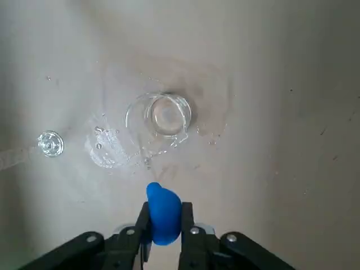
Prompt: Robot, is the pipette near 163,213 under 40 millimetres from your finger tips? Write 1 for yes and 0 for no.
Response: 1

